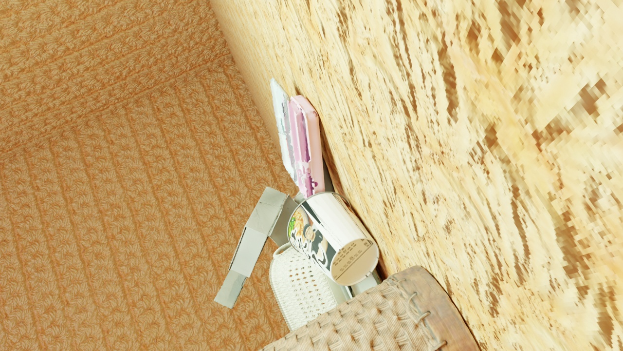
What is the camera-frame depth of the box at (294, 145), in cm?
76.7
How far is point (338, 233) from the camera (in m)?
0.661
